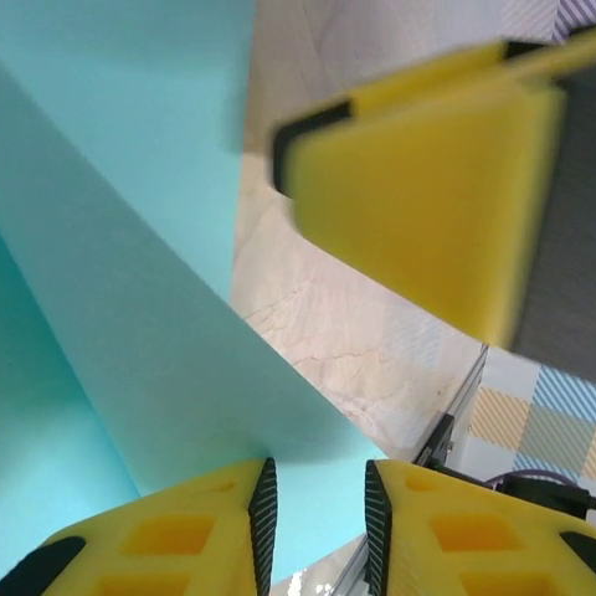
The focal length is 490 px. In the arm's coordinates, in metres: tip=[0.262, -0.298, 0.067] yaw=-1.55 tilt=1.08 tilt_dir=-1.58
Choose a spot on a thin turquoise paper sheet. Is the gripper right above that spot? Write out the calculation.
Thin turquoise paper sheet: pixel (191, 394)
Spot straight below the gripper: (239, 450)
Gap right in the picture ≈ -0.004 m
Gap up in the picture ≈ 0.015 m
Picture right, in the arm's axes = (cos(yaw), sin(yaw)) = (cos(-1.55), sin(-1.55)) = (0.021, -1.000)
Picture up, in the arm's axes = (-sin(yaw), cos(yaw)) = (1.000, 0.021)
Move = gap right × picture right + gap up × picture up = -0.004 × (0.021, -1.000) + 0.015 × (1.000, 0.021) = (0.015, 0.004) m
Goal = tip + move = (0.262, -0.298) + (0.015, 0.004) = (0.277, -0.294) m
Length of the move = √(0.015² + 0.004²) = 0.016 m
Lined up (within 0.02 m)? 0.016 < 0.02, so yes
